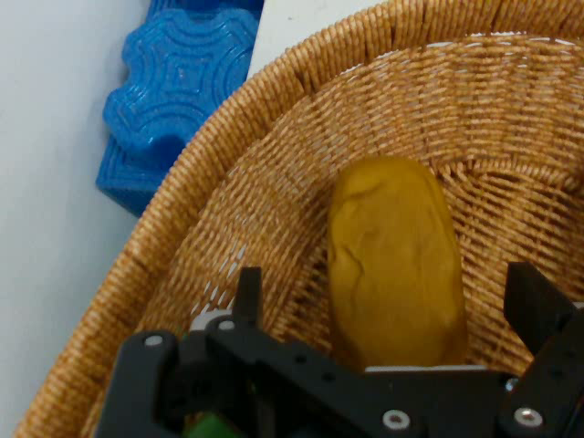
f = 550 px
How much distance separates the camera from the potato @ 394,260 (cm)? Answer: 19.6 centimeters
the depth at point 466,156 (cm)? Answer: 25.7 centimeters
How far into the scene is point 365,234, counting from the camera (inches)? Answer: 7.9 inches
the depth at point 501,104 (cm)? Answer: 24.8 centimeters
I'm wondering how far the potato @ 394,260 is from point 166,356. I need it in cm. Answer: 9.8 centimeters
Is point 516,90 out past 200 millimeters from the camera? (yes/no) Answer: Yes
